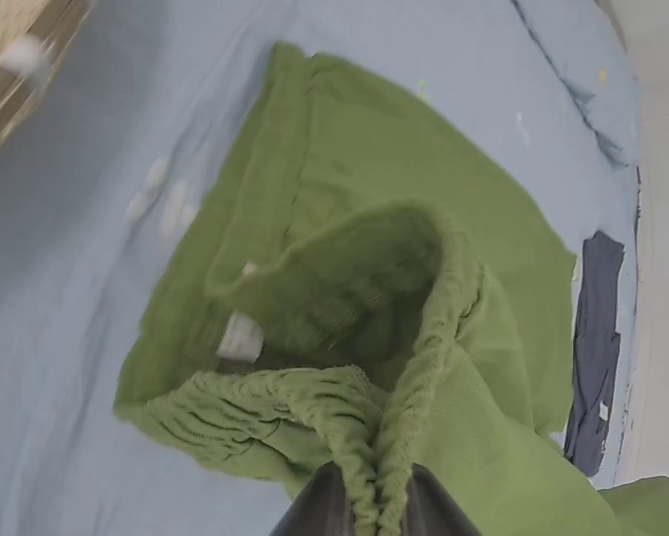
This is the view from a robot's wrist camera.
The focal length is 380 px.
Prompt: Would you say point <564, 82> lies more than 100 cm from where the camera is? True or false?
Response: False.

